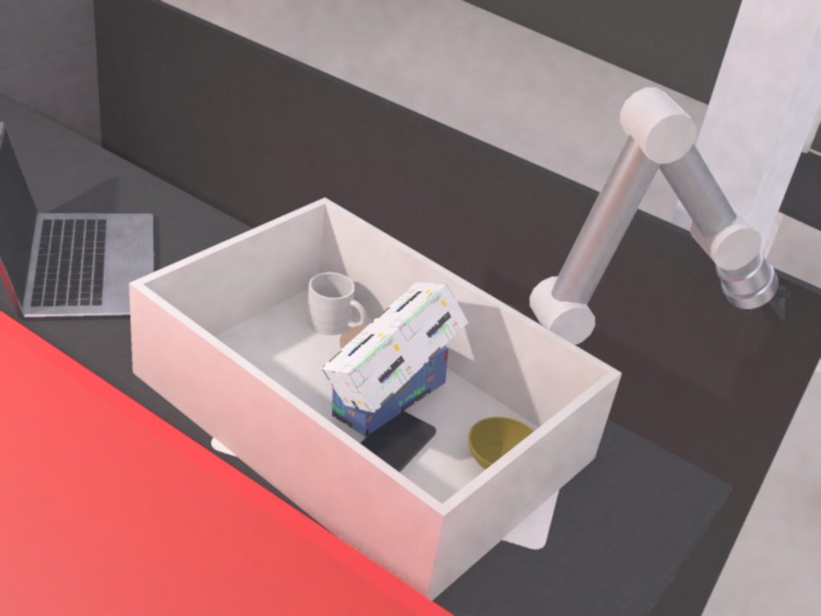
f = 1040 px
Q1. Which is at a greater distance from the camera, the mug at pixel column 332, row 310 or the box at pixel column 394, row 346?
A1. The mug

Q2. Which is at a greater distance from the camera, the laptop at pixel column 67, row 253 or the surface at column 62, row 107?
A2. The surface at column 62, row 107

Q3. Which is at a greater distance from the camera, the surface at column 755, row 365 or the surface at column 386, row 410?
A3. The surface at column 755, row 365

Q4. Which is at a greater distance from the camera, the surface at column 24, row 192 or the surface at column 551, row 483?
A4. The surface at column 24, row 192

Q5. Which is at a greater distance from the camera, the surface at column 624, row 495 or the surface at column 753, row 587?
A5. The surface at column 753, row 587

Q6. What is the direct line distance between the mug at pixel column 332, row 310 and the box at pixel column 394, row 346? I need it in centimeters. Roughly is fine.
A6. 26 cm

Q7. dist the laptop at pixel column 67, row 253 to the surface at column 24, row 192? I need it in centimeters. Roughly is fine.
A7. 13 cm

